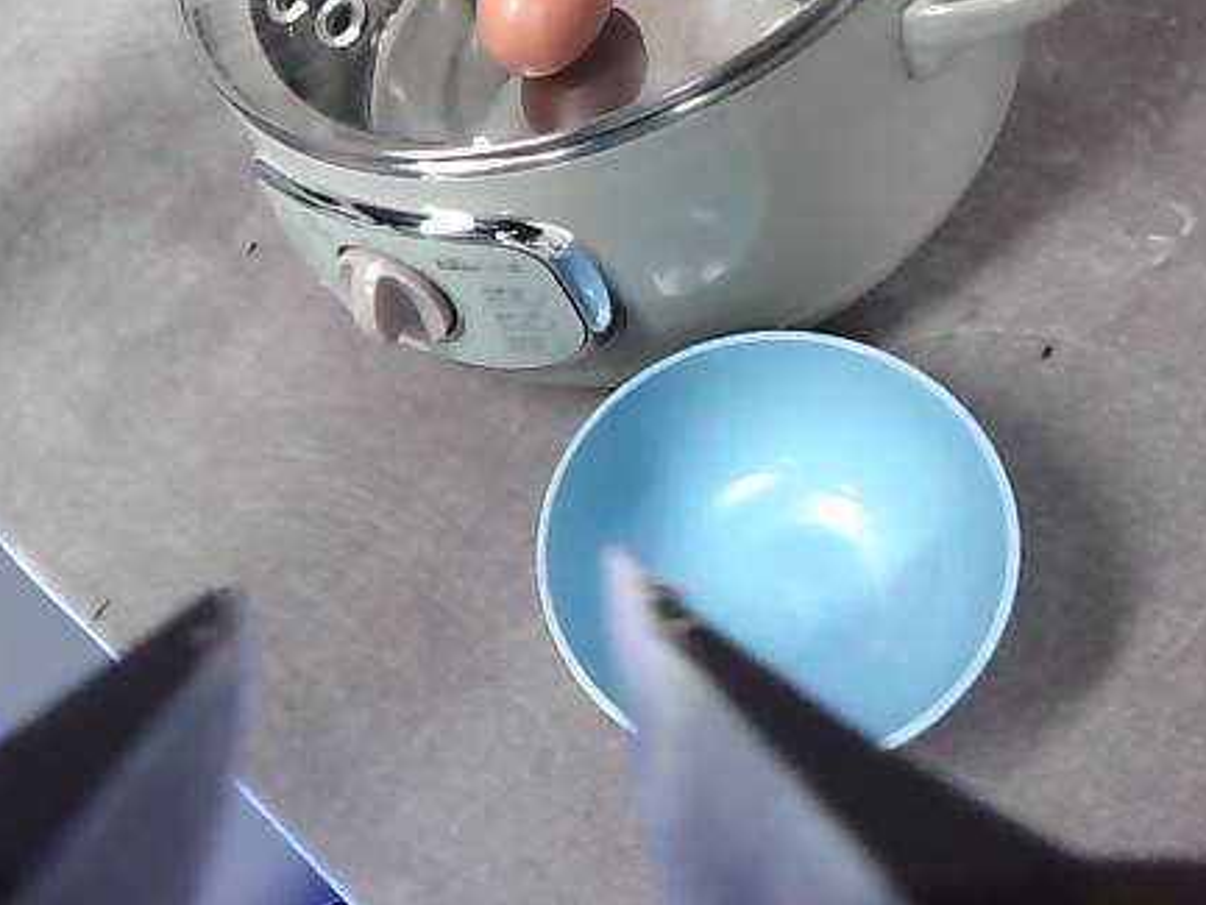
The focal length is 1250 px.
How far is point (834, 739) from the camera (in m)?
0.097
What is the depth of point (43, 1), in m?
0.661
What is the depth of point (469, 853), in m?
0.367
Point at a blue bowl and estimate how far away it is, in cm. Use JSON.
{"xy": [792, 477], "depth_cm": 36.7}
